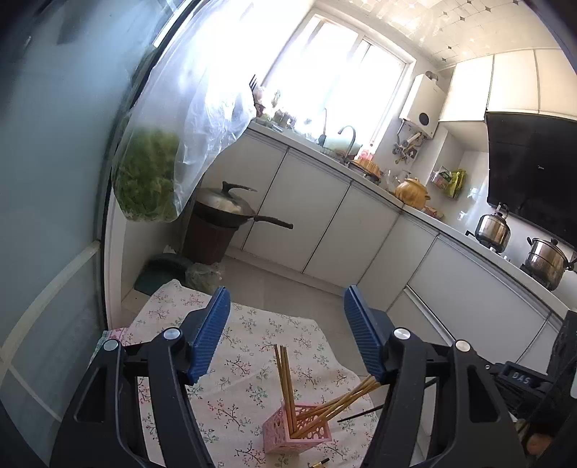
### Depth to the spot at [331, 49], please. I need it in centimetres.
About 143.3 cm from the camera.

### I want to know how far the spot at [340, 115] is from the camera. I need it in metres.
Estimated at 1.645 m.

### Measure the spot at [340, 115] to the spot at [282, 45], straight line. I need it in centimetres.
I'd say 81.7 cm.

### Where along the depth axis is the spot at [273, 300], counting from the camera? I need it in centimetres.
Depth: 116.5 cm.

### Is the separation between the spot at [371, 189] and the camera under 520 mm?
no

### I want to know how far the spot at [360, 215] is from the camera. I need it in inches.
That's 50.6 in.

